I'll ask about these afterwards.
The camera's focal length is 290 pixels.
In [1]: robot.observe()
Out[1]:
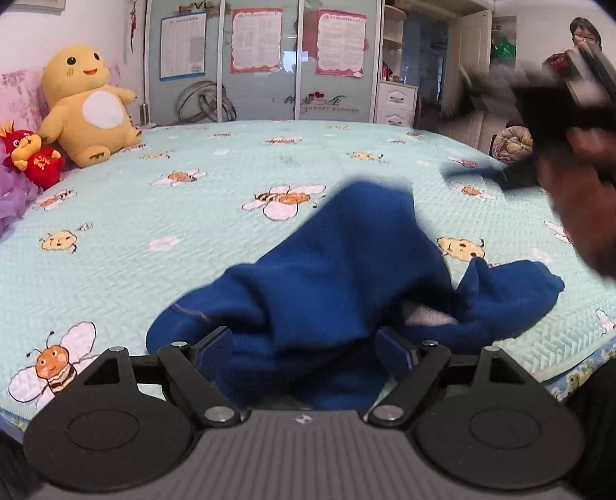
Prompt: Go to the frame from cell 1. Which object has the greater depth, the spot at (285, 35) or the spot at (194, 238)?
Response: spot at (285, 35)

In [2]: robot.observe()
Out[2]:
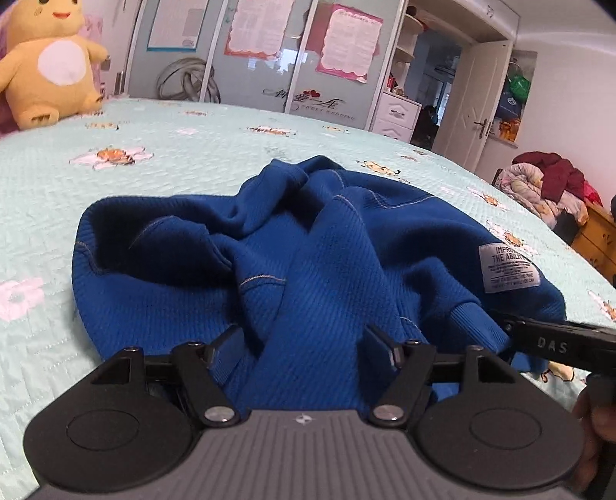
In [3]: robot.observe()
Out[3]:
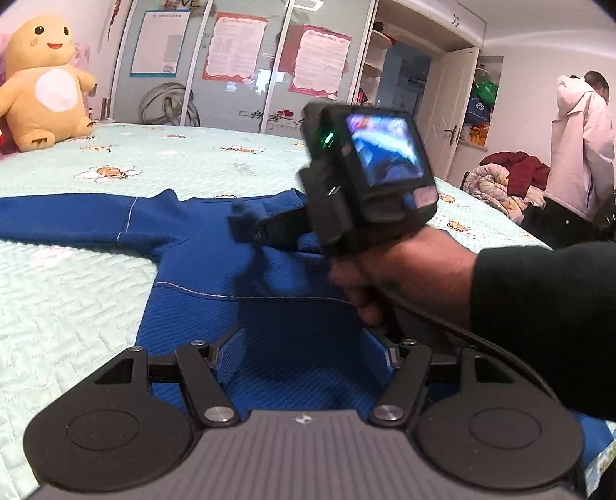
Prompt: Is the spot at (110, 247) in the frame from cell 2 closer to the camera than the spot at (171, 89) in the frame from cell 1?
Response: yes

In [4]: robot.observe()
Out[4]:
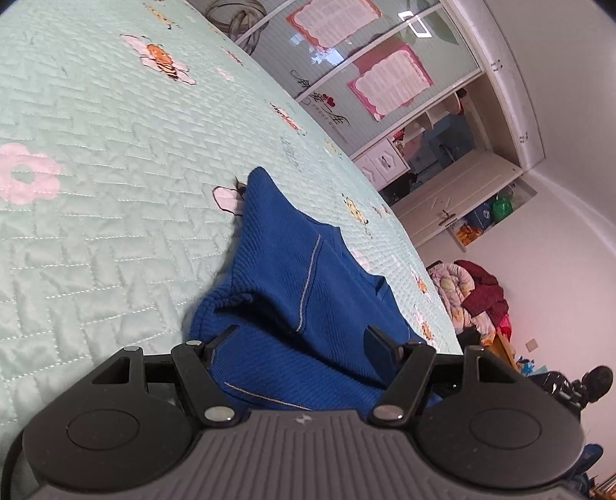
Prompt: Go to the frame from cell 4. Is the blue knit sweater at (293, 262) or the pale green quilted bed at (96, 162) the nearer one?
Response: pale green quilted bed

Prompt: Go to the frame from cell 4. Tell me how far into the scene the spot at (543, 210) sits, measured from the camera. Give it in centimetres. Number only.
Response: 205.6

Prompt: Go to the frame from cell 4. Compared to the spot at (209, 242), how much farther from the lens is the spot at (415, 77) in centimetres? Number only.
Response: 165.1

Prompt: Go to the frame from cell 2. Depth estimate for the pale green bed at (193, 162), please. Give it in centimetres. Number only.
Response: 40.7

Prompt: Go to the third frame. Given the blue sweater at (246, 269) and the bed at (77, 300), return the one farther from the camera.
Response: blue sweater

